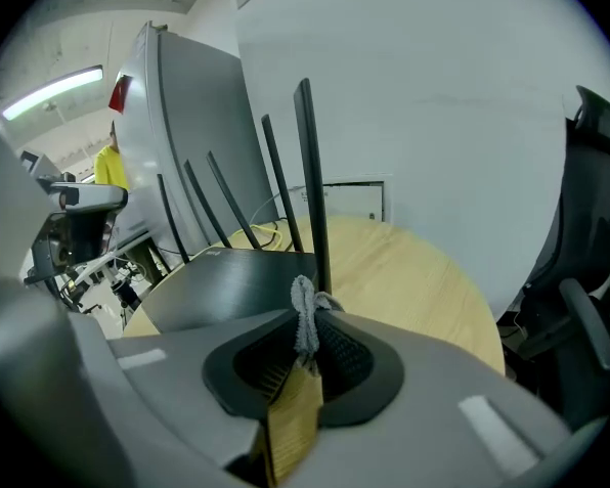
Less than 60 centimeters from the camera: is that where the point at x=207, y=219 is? Yes
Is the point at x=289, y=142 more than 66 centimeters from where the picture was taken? No
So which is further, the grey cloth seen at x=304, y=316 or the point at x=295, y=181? The point at x=295, y=181
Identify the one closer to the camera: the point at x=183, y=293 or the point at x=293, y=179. The point at x=183, y=293
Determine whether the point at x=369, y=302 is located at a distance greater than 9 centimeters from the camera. Yes
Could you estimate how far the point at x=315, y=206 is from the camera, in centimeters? Approximately 11.1 centimeters
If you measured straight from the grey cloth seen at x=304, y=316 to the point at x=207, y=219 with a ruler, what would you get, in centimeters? Approximately 49.7 centimeters
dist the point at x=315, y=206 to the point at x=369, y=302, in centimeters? Approximately 13.1 centimeters
